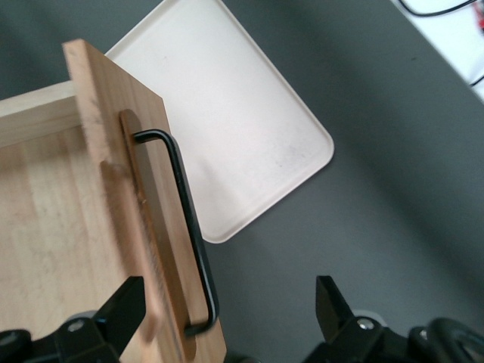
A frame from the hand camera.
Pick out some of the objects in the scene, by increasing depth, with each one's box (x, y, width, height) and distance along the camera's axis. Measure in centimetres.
- wooden drawer: [0, 40, 225, 323], 28.4 cm
- white plastic tray: [392, 0, 92, 101], 44.3 cm
- white plastic tray: [107, 0, 227, 243], 49.1 cm

